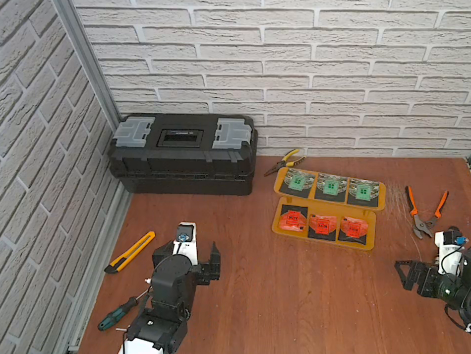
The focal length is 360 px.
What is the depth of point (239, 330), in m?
0.873
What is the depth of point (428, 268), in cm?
73.4
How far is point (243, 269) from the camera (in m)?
0.970
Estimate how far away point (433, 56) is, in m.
0.985
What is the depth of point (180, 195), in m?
1.127
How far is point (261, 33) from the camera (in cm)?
93.4
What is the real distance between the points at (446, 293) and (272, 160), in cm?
70.8
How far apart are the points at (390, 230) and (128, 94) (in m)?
0.880
